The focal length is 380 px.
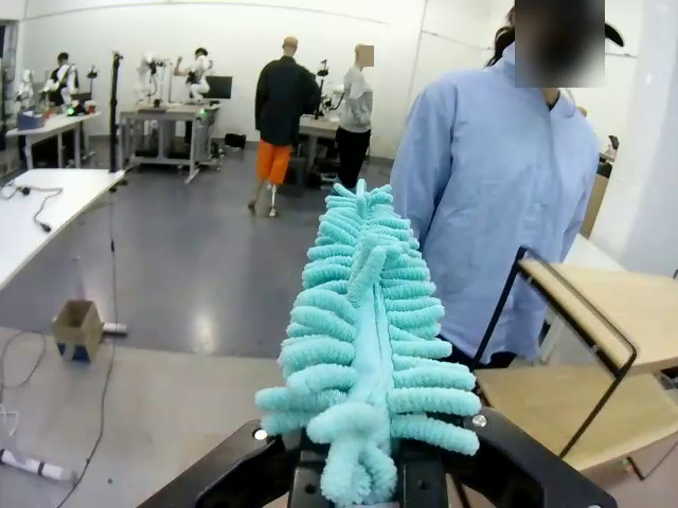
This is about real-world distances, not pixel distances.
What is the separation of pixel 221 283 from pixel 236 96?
13.062 ft

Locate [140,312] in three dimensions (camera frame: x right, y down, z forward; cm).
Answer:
(-119.5, 31.5, 208.1)

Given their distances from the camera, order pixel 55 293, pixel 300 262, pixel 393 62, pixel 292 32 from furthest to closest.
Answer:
pixel 393 62 > pixel 292 32 > pixel 300 262 > pixel 55 293

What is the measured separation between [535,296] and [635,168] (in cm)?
143.2

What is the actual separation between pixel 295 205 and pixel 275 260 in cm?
121.3

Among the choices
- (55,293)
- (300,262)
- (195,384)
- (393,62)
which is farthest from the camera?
(393,62)

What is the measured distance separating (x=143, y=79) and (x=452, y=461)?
545.6cm

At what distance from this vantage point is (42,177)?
142.4cm

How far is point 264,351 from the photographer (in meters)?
1.995

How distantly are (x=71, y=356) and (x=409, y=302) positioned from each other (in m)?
2.073

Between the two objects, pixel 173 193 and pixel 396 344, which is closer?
pixel 396 344

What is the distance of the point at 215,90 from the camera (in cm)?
460.9

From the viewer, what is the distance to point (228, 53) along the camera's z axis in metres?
4.961

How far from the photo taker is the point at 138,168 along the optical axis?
449.4cm

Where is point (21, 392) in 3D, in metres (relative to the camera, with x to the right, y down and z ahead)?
(-1.546, 0.642, 1.319)

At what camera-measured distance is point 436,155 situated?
0.694 m

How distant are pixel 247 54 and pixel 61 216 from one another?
4.923 m

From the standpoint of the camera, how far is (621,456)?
1.204ft

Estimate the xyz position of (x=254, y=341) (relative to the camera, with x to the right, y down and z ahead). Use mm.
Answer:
(-466, 446, 2049)

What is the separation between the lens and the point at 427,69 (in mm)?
5737

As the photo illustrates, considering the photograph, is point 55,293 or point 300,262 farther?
point 300,262

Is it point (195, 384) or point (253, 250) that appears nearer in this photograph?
point (195, 384)

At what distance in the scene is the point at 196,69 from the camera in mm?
4166
